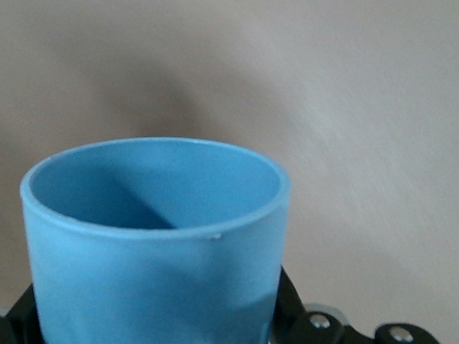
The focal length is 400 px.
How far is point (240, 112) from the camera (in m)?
0.276
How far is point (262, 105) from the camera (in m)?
0.274
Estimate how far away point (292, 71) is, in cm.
26.9
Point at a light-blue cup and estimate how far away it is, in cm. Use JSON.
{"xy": [155, 235], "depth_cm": 8.8}
